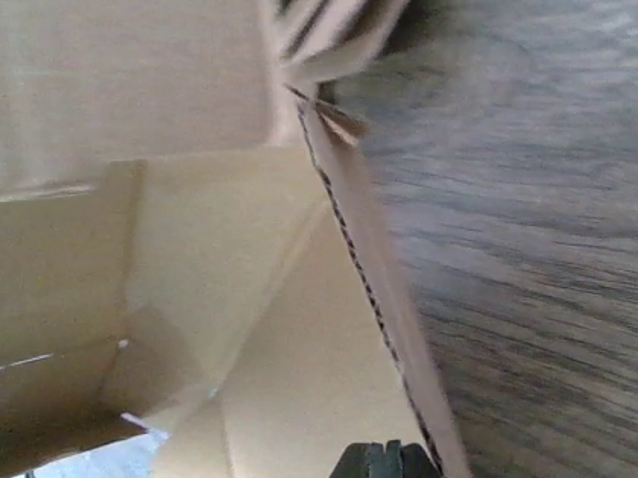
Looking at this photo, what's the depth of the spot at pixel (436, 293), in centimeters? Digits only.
17.6
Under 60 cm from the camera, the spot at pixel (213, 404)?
Yep
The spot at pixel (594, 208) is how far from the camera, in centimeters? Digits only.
13.4
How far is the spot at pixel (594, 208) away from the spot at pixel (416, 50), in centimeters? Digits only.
9.6
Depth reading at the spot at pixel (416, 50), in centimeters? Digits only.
20.4
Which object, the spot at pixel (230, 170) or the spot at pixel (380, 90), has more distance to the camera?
spot at pixel (380, 90)
